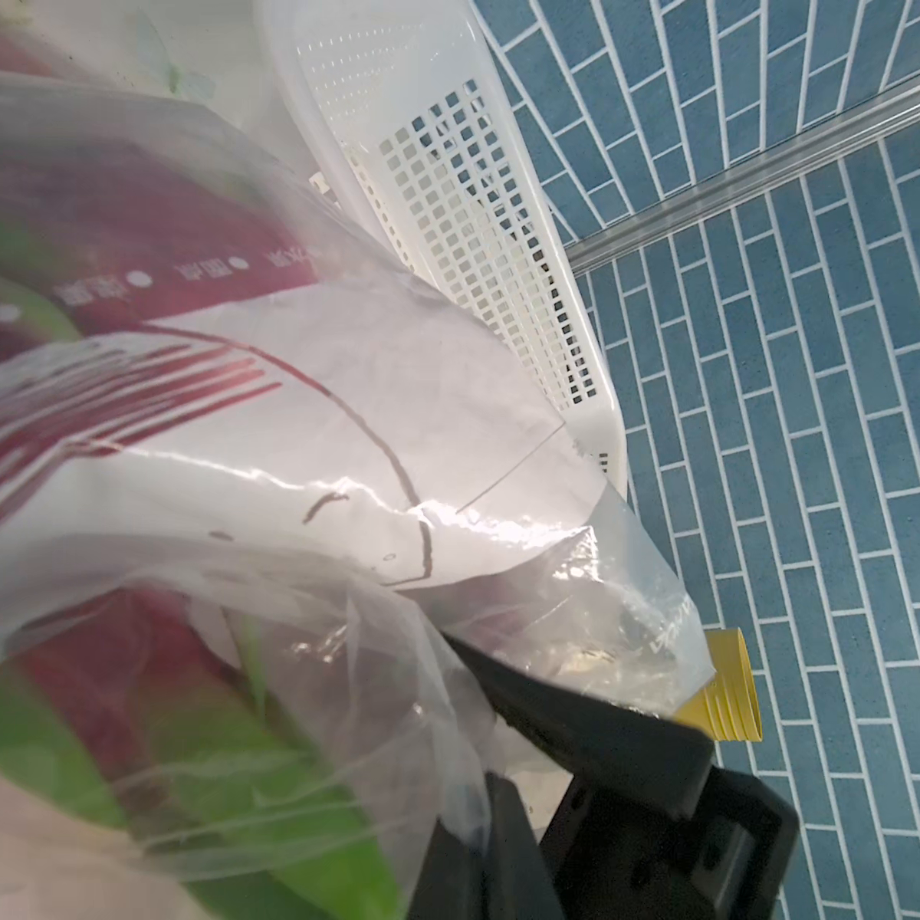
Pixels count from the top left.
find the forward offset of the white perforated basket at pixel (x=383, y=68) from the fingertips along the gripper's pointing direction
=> Still 0.35 m.
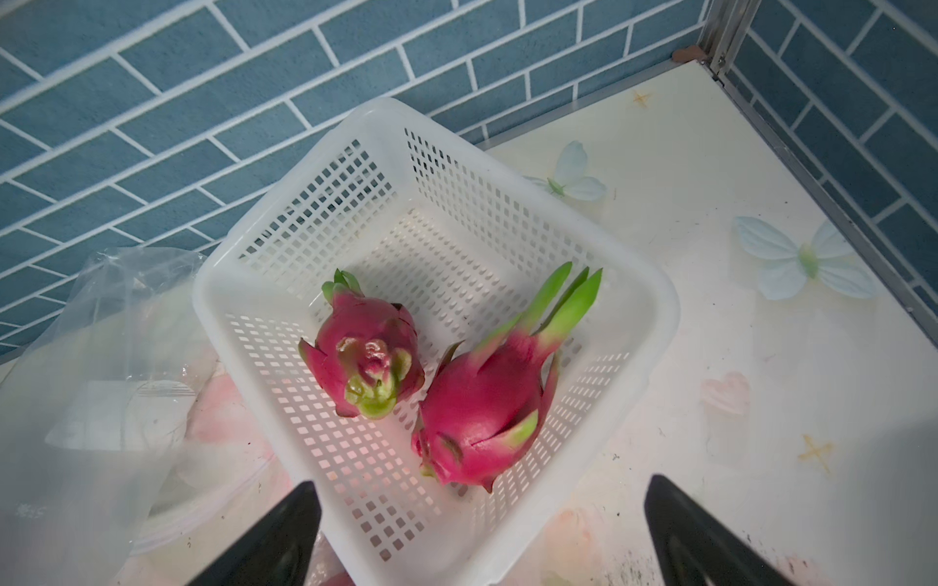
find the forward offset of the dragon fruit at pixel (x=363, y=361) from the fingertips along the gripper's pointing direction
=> Still 0.15 m.
